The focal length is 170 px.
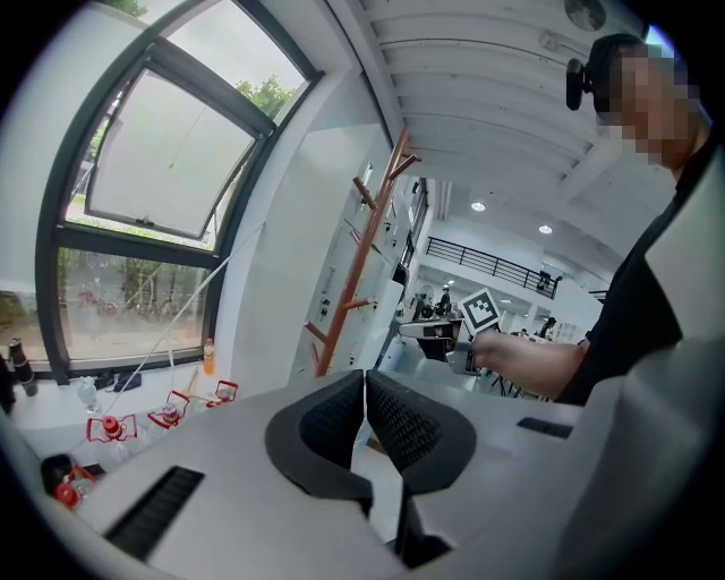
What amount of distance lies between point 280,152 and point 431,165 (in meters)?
1.875

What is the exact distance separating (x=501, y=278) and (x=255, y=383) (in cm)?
777.4

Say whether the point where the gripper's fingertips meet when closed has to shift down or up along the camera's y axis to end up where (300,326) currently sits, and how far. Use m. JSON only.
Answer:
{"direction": "down", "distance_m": 0.093}

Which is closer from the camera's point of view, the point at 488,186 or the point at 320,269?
the point at 320,269

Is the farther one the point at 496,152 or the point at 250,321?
the point at 496,152

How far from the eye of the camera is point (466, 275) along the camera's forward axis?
6150 mm

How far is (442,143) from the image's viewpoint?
1.561 meters

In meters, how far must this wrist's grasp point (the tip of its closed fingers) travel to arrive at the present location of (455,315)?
0.261

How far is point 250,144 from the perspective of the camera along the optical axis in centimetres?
77.5

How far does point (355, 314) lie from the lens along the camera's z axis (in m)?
1.035

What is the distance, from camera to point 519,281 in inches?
212.36

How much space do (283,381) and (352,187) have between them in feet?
2.751

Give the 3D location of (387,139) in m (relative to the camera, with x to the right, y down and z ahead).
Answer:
(0.262, -1.631, 1.523)

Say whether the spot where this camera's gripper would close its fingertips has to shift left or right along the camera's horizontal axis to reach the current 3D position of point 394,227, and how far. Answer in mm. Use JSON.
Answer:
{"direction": "right", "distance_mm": 202}

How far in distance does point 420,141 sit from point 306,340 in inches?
96.00

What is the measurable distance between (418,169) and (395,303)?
1.749 metres

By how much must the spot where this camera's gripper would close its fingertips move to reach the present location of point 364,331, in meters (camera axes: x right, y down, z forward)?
(-0.008, 0.298, 1.242)

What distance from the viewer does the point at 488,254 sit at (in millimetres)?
5837

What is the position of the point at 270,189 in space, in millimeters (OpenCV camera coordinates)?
(-500, -524, 770)

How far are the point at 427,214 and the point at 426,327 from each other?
715.2 cm

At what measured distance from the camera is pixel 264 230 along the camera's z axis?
747 mm

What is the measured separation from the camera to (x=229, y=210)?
0.799 metres

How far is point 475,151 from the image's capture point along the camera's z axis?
1.436 meters

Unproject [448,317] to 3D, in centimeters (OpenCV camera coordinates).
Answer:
(16.8, 6.0, 31.9)

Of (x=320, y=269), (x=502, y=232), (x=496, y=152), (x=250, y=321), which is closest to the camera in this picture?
(x=320, y=269)

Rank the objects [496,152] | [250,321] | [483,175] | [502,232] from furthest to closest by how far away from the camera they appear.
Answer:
1. [502,232]
2. [483,175]
3. [496,152]
4. [250,321]

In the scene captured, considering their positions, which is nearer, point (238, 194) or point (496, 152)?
point (238, 194)
